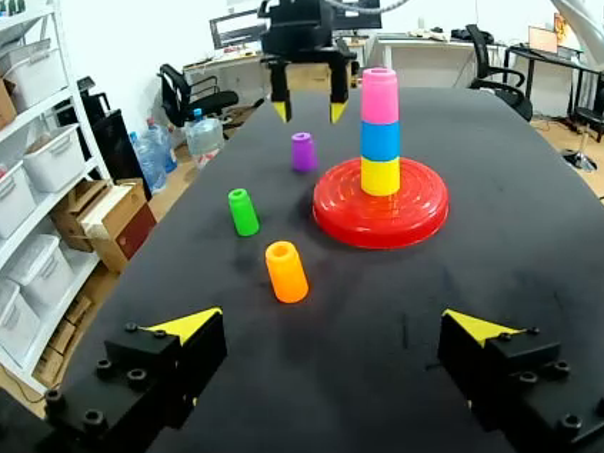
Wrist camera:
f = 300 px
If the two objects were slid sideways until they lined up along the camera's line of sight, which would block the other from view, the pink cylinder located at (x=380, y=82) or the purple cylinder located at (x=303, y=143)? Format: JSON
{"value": "the pink cylinder"}
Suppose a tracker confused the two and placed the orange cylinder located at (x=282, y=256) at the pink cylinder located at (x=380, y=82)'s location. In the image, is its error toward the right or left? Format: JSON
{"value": "right"}
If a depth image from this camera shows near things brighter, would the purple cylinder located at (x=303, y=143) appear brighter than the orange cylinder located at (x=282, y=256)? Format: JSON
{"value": "no"}
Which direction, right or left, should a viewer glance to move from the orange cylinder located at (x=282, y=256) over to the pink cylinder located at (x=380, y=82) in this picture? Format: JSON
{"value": "right"}
